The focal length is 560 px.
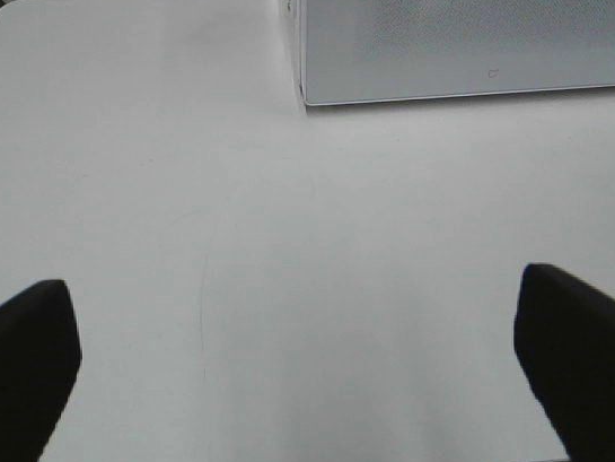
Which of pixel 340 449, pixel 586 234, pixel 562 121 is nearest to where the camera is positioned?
pixel 340 449

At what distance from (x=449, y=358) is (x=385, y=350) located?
0.136 feet

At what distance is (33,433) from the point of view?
10.5cm

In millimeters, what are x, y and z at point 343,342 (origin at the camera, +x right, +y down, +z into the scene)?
(24, 75, 379)

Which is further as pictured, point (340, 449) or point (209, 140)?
point (209, 140)

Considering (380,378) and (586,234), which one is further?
(586,234)

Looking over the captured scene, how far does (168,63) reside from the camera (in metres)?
0.579

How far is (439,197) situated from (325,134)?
0.394 ft

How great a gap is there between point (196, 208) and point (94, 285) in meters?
0.098

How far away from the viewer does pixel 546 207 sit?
448 millimetres

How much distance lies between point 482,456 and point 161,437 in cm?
18.8

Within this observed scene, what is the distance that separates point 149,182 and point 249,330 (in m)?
0.169

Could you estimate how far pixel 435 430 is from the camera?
34.3 cm

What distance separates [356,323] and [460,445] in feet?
0.318

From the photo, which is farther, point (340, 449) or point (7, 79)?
point (7, 79)

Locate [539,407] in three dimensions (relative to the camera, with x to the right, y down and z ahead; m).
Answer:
(0.141, 0.107, 0.352)

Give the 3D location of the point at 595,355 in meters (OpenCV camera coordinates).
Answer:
(0.049, 0.021, 0.098)

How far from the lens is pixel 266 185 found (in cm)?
46.9

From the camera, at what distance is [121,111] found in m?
0.533

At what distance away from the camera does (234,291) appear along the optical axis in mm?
404

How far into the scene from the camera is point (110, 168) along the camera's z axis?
0.484 m

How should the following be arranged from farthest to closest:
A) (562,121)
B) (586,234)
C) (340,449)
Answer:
(562,121), (586,234), (340,449)

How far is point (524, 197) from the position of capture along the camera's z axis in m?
0.455
